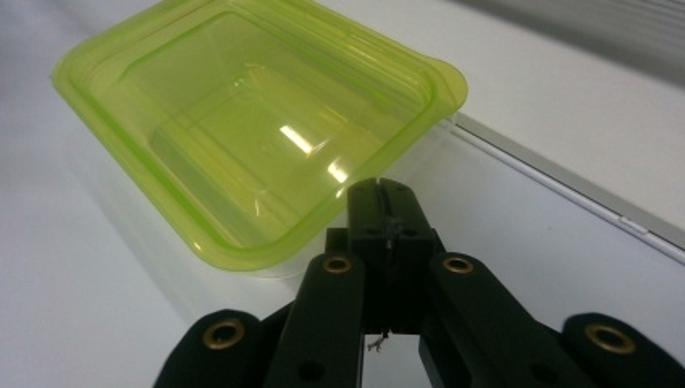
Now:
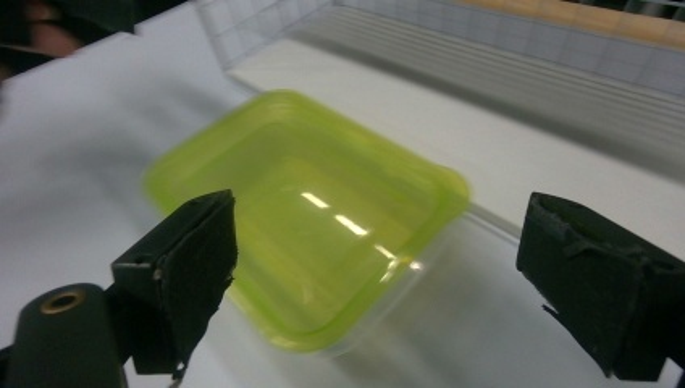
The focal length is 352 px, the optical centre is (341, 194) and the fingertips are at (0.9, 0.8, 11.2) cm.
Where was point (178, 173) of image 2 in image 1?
[105, 68]
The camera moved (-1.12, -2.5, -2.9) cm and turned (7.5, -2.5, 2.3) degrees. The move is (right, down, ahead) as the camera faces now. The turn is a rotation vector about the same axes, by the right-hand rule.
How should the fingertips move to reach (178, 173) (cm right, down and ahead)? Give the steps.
Same point in image 1: (105, 68)
Lens distortion: small
With the camera's turn undone = (105, 68) rotated by (-7.5, 2.5, -2.3) degrees = (131, 129)
Shift in x = 131 − 178 = -47 px
Pixels from centre = 131 − 341 = -210 px
Depth = (focal length × move right − pixels from centre × move ahead) / shift = (352 × (-1.12) − (-210) × (-2.9)) / (-47) = (-394.24 − 609) / (-47) = -1003.24 / (-47) = 21.3 cm
Right of the camera = (x − centre x) × depth / focal length = (178 − 341) × 21.3 / 352 = -9.9 cm
Down from the camera = (y − centre y) × depth / focal length = (173 − 194) × 21.3 / 352 = -1.3 cm
From the fingertips = (right, down, depth) − fingertips = (-9.9, -1.3, 21.3) − (0.9, 0.8, 11.2) = (-10.8, -2.1, 10.1) cm
Between the fingers? no
